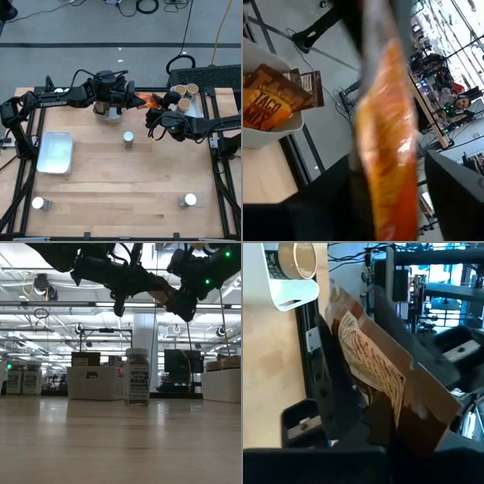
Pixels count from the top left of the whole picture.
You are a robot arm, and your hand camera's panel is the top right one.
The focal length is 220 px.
Measured from the fingertips, the white tray at (x=254, y=133) is 24.3 cm away.
